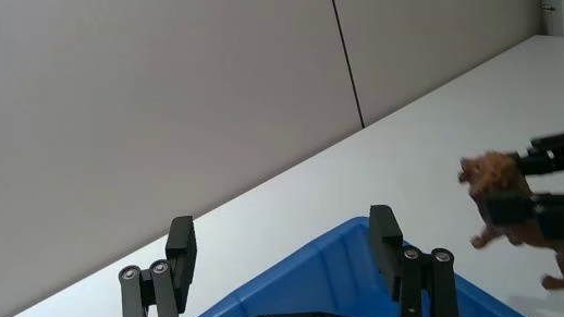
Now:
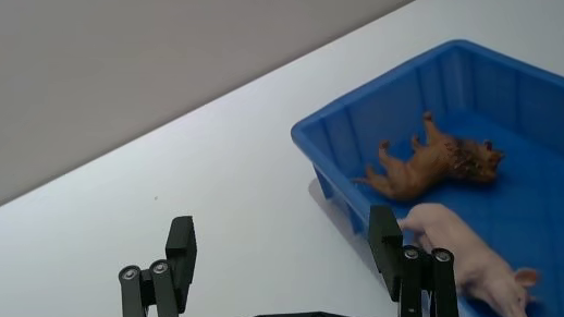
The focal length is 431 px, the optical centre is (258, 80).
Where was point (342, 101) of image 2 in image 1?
[238, 297]
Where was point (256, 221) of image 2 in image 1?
out of view
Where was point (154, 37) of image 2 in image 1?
[47, 197]
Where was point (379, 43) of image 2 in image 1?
[295, 196]
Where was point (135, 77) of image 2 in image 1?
[22, 243]
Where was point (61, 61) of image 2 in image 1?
out of view
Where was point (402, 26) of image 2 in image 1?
[319, 176]
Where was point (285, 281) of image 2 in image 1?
out of view
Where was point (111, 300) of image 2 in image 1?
out of view
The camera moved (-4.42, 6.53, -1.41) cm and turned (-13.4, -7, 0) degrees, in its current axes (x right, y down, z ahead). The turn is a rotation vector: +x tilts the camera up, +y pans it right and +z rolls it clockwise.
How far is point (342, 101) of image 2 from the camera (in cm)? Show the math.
In image 1: (238, 297)
Lens distortion: small
Without the rotation = (238, 297) rotated by (13.4, 7, 0) degrees = (290, 182)
Parallax in y = 182 - 101 = 81 px
Pixels from centre = 182 - 80 = 102 px
Depth = (focal length * move down - pixels from centre * move ahead) / parallax = (431 * 6.53 - 102 * (-1.41)) / 81 = (2814.43 - (-143.82)) / 81 = 2958.25 / 81 = 36.5 cm
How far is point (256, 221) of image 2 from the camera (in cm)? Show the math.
In image 1: out of view, so can't triangulate
Depth ~ 37.4 cm
